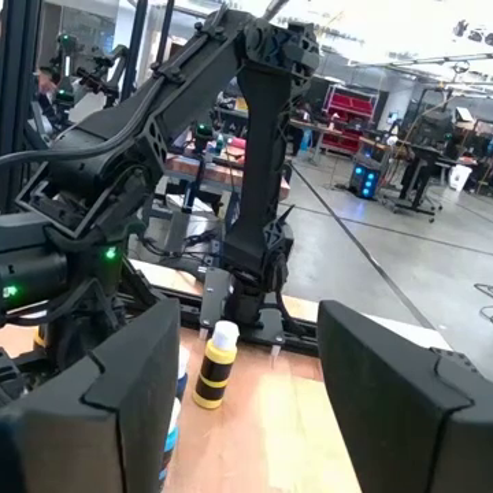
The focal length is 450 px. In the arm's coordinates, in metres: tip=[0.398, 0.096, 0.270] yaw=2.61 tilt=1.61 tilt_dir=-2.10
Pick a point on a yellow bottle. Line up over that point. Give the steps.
Yellow bottle: at (214, 363)
Where the gripper would land: below the picture
Error right in the picture ≈ 0.040 m
Error up in the picture ≈ 0.317 m
Picture right, in the arm's axes = (cos(yaw), sin(yaw)) = (cos(2.61), sin(2.61)) = (-0.862, 0.507)
Picture up, in the arm's axes = (-sin(yaw), cos(yaw)) = (-0.507, -0.862)
Move = error right · picture right + error up · picture up = 0.040 · (-0.862, 0.507) + 0.317 · (-0.507, -0.862) = (-0.195, -0.253) m
Target = tip + move = (0.398, 0.096) + (-0.195, -0.253) = (0.203, -0.157) m
Length of the move = √((-0.195)² + (-0.253)²) = 0.319 m
Lined up already (within 0.02 m)? 0.319 ≥ 0.02, so no
